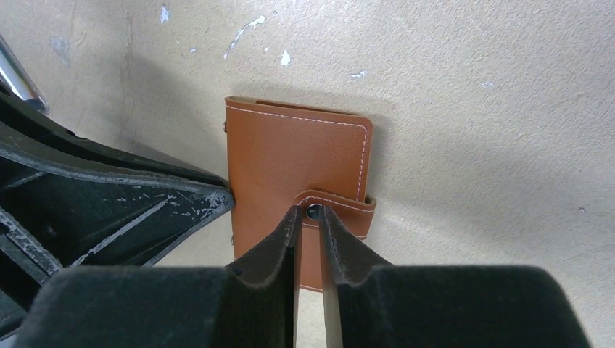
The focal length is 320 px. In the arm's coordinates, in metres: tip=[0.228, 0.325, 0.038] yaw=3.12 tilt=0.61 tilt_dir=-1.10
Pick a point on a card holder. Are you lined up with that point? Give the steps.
Card holder: at (290, 155)
Where the gripper would land if lowered vertically: (317, 201)
Gap right in the picture: about -0.015 m
Gap up in the picture: about 0.022 m
Picture right, in the arm's axes = (cos(yaw), sin(yaw)) = (cos(3.12), sin(3.12)) = (-1.000, 0.022)
Picture up, in the arm's axes = (-sin(yaw), cos(yaw)) = (-0.022, -1.000)
Move = gap right * picture right + gap up * picture up = -0.015 * (-1.000, 0.022) + 0.022 * (-0.022, -1.000) = (0.015, -0.022) m
Goal = tip + move = (0.228, 0.325) + (0.015, -0.022) = (0.243, 0.303) m
Distance to move = sqrt(0.015^2 + (-0.022)^2) = 0.027 m
Lined up (within 0.02 m)? 0.027 >= 0.02, so no
